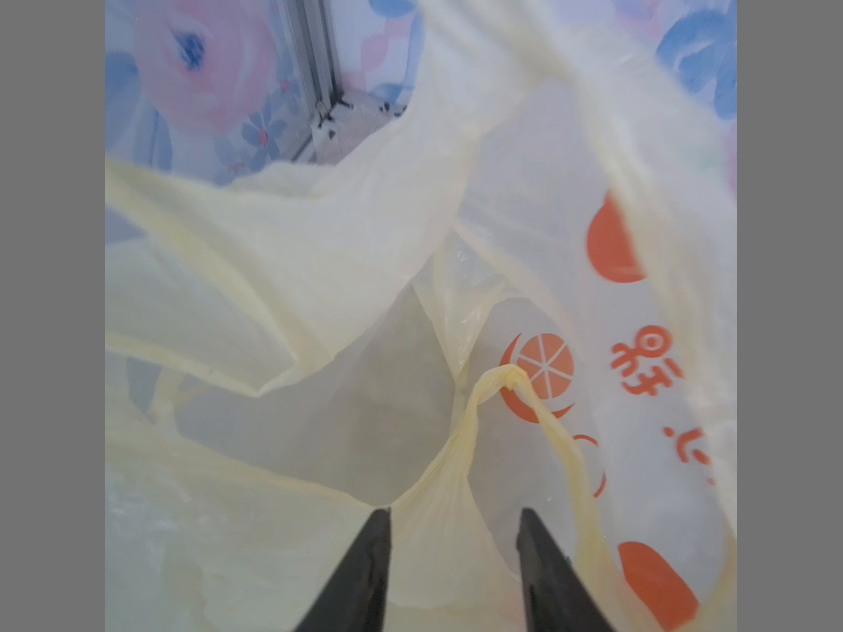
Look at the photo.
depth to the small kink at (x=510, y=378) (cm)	26.6
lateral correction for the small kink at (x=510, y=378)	right
